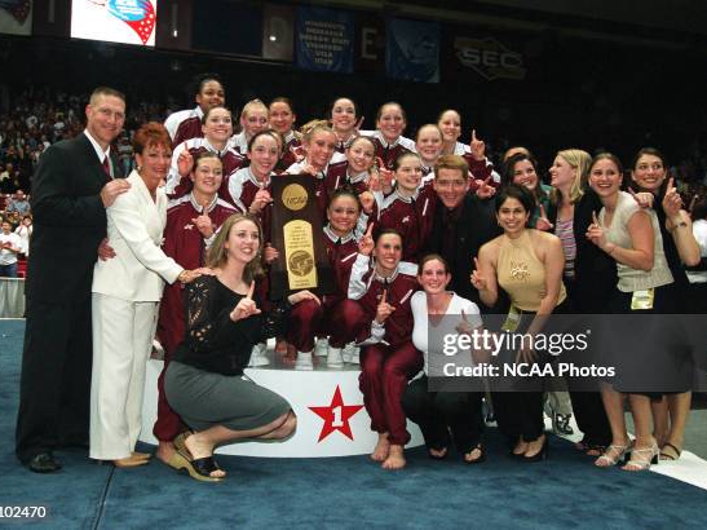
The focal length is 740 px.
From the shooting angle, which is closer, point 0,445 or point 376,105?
point 0,445

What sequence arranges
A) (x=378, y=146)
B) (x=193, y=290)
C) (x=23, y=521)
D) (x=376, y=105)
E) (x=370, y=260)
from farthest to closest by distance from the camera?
(x=376, y=105) → (x=378, y=146) → (x=370, y=260) → (x=193, y=290) → (x=23, y=521)

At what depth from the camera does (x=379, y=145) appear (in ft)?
18.5

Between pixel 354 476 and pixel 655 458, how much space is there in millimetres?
1756

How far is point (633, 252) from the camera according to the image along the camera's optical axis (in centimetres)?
399

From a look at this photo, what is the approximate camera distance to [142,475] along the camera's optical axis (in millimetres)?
3731

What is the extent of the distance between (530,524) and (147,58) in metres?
18.5

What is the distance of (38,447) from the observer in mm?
3747

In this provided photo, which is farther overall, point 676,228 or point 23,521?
point 676,228

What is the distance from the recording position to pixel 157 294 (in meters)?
3.92

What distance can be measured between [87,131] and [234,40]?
1463 cm

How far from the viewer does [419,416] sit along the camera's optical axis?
4.15 metres

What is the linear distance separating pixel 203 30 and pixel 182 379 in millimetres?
15189

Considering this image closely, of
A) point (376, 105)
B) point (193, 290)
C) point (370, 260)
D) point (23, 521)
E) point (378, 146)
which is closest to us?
point (23, 521)

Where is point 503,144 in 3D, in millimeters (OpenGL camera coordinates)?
(4391, 3539, -21669)

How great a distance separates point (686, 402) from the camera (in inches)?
173

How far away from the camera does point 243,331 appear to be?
3676 millimetres

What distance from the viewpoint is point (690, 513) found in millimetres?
3394

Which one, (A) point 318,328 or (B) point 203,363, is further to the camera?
(A) point 318,328

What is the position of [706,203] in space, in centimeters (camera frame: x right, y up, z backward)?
(318, 55, -667)

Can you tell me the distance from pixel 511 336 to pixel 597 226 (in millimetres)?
798

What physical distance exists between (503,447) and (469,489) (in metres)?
0.99

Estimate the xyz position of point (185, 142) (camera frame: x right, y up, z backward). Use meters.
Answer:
(-1.15, 0.84, -5.08)
